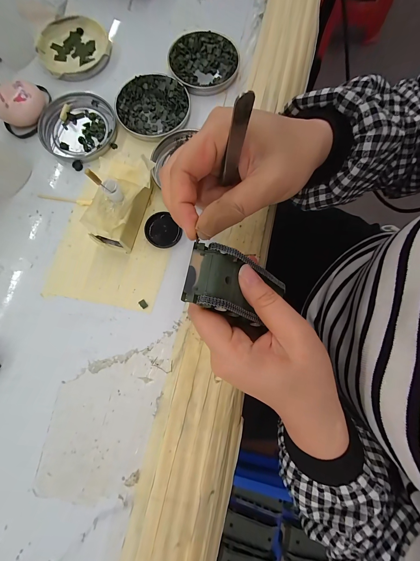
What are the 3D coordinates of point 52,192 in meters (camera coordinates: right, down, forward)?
(-0.164, -0.091, 0.251)

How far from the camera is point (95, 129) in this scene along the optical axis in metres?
0.26

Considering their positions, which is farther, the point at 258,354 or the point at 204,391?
the point at 204,391

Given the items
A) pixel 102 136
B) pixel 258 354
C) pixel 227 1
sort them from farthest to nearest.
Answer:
pixel 227 1
pixel 102 136
pixel 258 354

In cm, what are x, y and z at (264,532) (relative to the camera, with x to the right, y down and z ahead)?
(8.9, 40.9, 39.2)

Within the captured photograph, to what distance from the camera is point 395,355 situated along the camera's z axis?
184mm

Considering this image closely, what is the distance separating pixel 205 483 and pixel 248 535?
31.4cm

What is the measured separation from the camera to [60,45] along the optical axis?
0.935 ft

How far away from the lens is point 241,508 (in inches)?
15.37

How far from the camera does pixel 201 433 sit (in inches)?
7.96

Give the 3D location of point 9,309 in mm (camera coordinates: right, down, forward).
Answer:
(-190, 28, 229)

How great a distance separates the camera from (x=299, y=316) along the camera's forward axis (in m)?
0.16

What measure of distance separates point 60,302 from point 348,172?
27.7cm

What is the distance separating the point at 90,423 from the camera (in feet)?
0.69

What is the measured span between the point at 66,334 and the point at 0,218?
139 millimetres

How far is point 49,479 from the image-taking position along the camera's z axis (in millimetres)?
204

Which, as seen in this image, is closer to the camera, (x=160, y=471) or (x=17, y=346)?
(x=160, y=471)

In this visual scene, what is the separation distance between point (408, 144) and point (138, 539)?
0.43 m

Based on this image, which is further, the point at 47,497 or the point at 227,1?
the point at 227,1

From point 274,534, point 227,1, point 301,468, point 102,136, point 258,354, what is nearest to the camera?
point 258,354

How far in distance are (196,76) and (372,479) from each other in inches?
16.35

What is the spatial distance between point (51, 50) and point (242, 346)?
0.40 meters

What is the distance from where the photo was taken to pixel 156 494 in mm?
197
